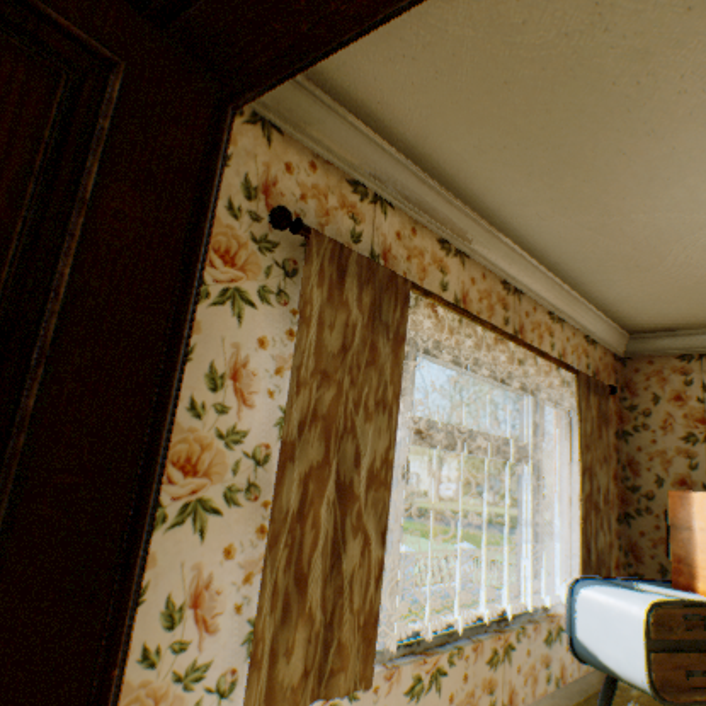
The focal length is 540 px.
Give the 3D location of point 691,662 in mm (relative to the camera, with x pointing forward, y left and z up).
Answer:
(3289, -2026, -1832)

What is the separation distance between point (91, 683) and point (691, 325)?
18.9 feet

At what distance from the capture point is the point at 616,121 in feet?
7.94

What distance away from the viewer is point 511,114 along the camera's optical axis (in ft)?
8.09

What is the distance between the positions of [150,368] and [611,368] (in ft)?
18.0

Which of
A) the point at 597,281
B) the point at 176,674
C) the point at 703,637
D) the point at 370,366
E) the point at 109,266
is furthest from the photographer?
the point at 597,281

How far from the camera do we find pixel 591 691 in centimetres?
447

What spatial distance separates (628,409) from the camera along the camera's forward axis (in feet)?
18.4

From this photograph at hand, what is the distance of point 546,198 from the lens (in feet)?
10.4

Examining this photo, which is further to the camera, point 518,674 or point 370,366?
point 518,674

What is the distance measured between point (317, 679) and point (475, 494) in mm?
68994

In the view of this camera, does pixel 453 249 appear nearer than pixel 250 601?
No

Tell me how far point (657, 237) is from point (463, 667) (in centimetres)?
292

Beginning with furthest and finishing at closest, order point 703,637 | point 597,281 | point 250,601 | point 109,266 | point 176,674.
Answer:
point 597,281
point 703,637
point 250,601
point 176,674
point 109,266

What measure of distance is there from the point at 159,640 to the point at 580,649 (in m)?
3.01

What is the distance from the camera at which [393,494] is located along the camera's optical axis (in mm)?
2961

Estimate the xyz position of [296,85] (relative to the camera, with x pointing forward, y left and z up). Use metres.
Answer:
(2.36, 0.25, 1.19)

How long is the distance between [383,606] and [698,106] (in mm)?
2790

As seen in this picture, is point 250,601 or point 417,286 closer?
point 250,601

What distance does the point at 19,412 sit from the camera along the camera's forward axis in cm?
77

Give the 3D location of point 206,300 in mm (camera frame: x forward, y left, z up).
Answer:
(2097, 553, 210)

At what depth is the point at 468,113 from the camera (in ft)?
8.18

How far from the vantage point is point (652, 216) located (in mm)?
3232
